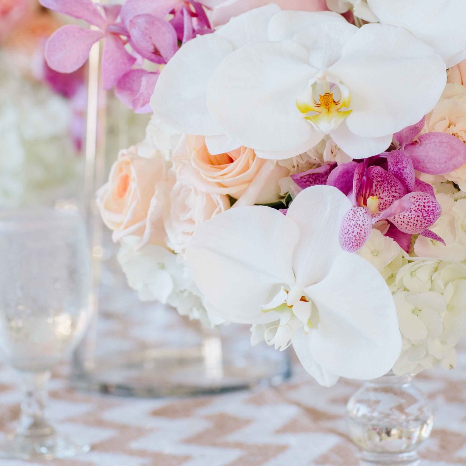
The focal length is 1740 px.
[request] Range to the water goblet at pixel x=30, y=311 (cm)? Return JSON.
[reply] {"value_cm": 121.3}
